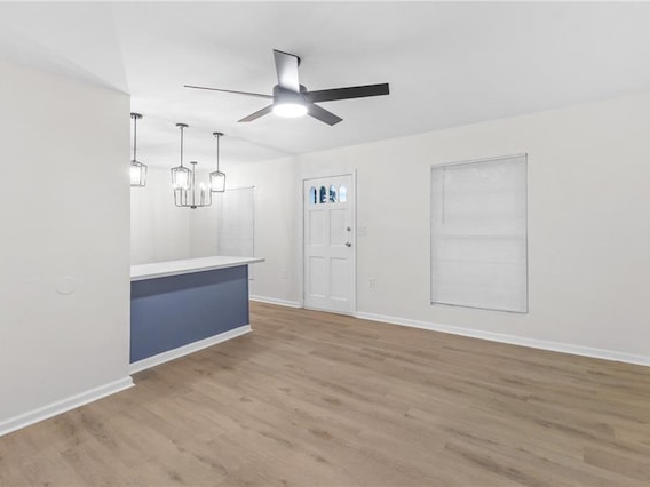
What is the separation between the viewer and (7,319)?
7.20ft

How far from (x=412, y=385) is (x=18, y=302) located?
2802 millimetres

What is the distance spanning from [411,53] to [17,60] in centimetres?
253

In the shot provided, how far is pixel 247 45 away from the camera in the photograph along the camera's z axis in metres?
2.24

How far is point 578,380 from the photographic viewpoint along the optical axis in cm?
271

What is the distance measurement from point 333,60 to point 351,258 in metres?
2.89

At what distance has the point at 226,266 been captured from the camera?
379 cm

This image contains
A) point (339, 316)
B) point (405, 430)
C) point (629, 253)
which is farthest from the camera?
point (339, 316)

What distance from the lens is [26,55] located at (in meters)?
2.13

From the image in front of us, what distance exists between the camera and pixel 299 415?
228 centimetres

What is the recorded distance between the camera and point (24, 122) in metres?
2.24

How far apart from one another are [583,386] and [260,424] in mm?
2446

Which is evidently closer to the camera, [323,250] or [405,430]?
[405,430]

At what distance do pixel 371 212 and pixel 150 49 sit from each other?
122 inches

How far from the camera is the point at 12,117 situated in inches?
86.3

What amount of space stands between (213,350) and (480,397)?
8.28 ft

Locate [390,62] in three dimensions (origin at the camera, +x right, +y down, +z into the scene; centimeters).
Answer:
(48, -132, 246)

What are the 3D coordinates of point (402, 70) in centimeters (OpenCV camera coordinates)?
(59, -132, 259)

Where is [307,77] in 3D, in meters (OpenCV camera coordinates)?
(-0.14, -1.31, 2.69)

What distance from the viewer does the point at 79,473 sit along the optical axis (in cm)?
177

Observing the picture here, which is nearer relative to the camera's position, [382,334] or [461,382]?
[461,382]

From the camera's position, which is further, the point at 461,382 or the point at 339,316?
the point at 339,316

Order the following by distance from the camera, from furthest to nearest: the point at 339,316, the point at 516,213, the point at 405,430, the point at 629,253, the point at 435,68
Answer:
the point at 339,316 > the point at 516,213 > the point at 629,253 > the point at 435,68 > the point at 405,430
